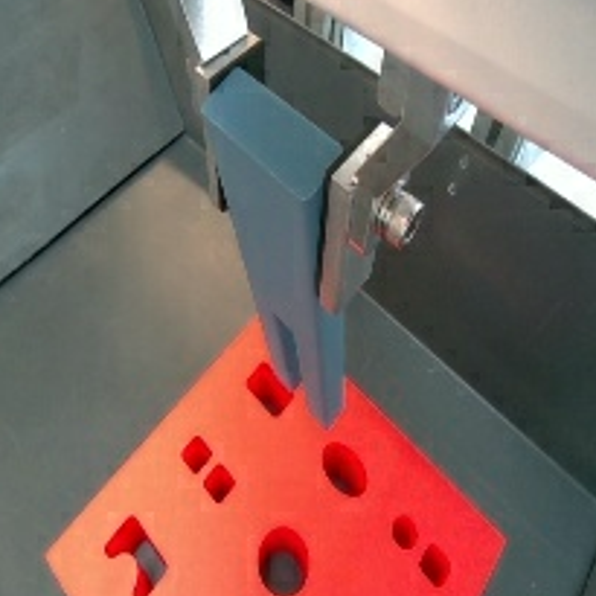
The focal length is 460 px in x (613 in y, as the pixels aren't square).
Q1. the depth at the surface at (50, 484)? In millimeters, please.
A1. 356 mm.

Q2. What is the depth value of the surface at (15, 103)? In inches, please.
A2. 17.9 in.

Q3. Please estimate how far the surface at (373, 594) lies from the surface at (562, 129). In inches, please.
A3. 11.0 in.

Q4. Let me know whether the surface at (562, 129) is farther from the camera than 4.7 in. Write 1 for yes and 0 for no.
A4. 0

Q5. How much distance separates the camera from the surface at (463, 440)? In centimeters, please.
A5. 40.6 cm.

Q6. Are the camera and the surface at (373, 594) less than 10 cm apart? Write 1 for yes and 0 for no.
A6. 0

